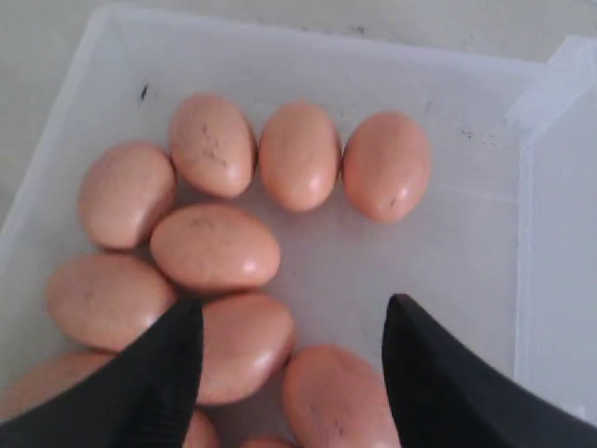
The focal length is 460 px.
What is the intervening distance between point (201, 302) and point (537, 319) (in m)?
0.167

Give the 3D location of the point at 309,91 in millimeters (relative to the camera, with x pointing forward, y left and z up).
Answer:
(277, -7, 68)

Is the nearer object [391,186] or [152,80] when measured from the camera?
[391,186]

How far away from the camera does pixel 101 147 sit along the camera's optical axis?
0.852 feet

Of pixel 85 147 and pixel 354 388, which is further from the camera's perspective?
pixel 85 147

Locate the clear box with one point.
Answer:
(457,261)

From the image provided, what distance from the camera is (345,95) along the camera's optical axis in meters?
0.277

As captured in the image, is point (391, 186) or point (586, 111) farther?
point (586, 111)

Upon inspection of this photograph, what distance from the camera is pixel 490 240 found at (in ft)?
0.813

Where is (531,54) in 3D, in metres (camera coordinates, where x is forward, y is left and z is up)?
(0.293, -0.147, 0.095)

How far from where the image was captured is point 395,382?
4.25 inches

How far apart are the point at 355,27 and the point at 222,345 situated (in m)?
0.214

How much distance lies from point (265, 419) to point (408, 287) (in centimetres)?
9.4

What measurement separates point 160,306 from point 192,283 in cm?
1.6

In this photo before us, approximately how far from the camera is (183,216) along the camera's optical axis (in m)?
0.205

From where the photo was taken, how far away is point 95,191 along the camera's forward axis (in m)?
0.200

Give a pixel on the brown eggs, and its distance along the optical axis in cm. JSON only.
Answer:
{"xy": [215, 248], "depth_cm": 19.6}

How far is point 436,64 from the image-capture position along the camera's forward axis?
0.287 m

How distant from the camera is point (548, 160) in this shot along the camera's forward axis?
0.266 m
